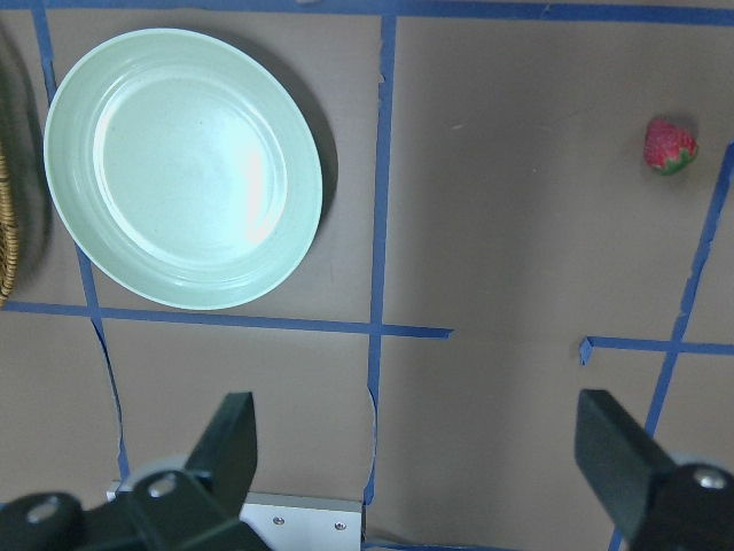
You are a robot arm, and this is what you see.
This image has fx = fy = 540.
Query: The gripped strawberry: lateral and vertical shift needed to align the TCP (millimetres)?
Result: right 170 millimetres; up 79 millimetres
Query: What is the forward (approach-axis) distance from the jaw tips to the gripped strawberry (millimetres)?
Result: around 202 millimetres
